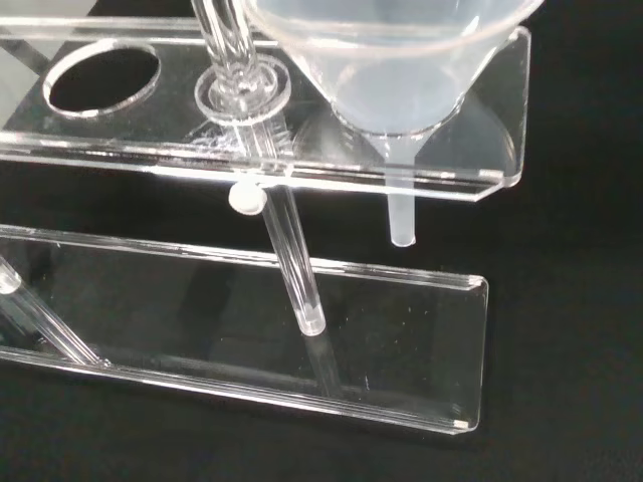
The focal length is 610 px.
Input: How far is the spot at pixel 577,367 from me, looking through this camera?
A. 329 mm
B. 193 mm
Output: A.
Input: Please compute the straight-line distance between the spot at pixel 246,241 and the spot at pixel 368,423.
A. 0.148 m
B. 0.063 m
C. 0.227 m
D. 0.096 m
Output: A.
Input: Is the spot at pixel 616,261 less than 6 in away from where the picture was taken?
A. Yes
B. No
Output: B.
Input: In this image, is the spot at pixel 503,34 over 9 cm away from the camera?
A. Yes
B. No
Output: A.
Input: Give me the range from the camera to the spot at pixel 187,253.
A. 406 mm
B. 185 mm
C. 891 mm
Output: A.
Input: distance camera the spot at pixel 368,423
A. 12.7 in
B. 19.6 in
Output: A.
